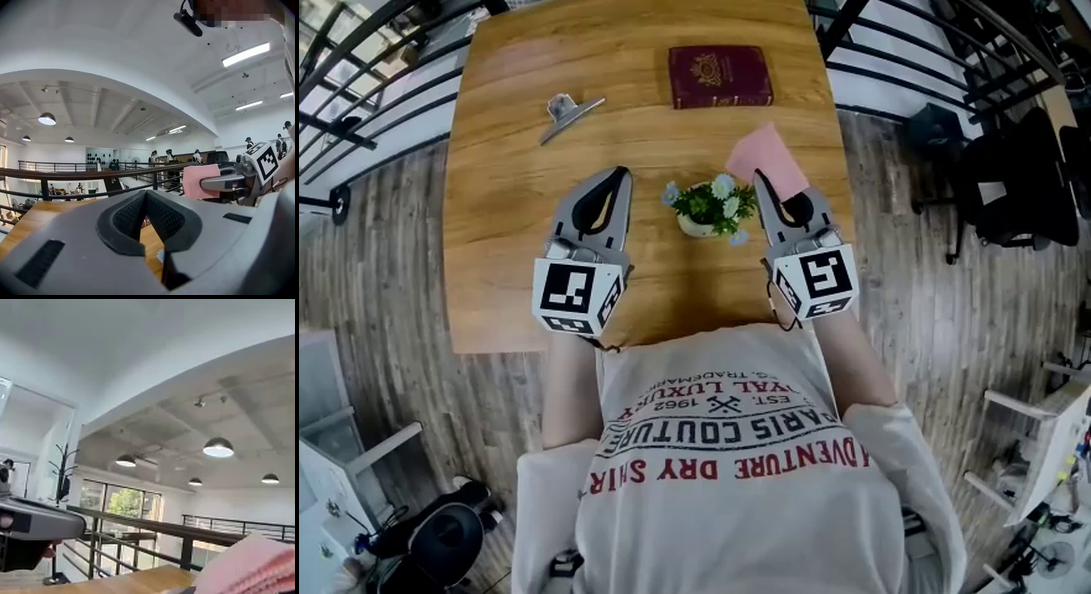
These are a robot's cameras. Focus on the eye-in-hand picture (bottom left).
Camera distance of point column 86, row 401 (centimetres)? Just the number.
291.9
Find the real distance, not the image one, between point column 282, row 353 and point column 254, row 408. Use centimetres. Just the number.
317.0
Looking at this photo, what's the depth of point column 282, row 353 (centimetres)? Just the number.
101.2
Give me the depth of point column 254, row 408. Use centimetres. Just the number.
381.8
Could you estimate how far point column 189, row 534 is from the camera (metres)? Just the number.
1.008
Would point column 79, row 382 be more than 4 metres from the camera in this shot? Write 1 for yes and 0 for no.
0
